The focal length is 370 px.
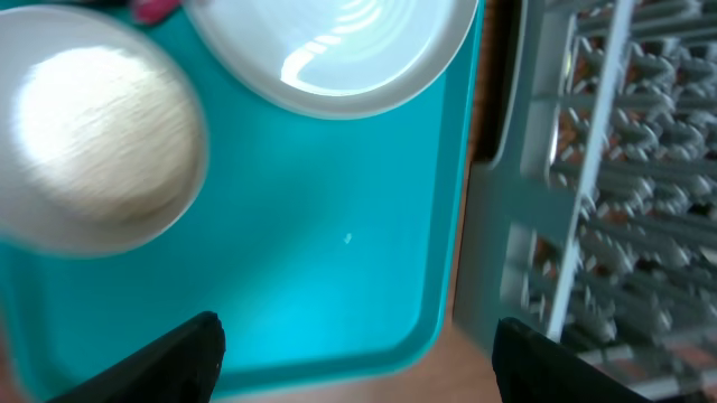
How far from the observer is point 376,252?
11.44 inches

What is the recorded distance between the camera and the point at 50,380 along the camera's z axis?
0.245 m

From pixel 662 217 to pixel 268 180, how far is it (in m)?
0.367

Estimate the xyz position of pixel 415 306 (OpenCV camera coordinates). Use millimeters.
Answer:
(48, 90, 315)

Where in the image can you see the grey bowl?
(96,146)

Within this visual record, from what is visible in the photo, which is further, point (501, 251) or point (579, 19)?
point (501, 251)

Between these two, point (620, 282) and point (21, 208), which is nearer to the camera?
point (21, 208)

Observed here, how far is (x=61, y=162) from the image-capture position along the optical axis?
0.695ft

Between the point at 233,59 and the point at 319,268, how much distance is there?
157mm

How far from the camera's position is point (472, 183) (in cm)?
29.5

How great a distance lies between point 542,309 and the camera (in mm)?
234

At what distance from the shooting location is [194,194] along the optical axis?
22.2 centimetres

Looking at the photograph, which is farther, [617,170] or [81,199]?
[617,170]

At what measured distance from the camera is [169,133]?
0.714 feet

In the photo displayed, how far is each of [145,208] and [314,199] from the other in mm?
108

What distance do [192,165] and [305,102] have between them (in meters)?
0.081

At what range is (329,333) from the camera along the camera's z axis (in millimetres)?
301

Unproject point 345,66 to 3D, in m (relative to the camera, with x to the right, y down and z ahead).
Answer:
(-0.009, -0.091, 0.243)
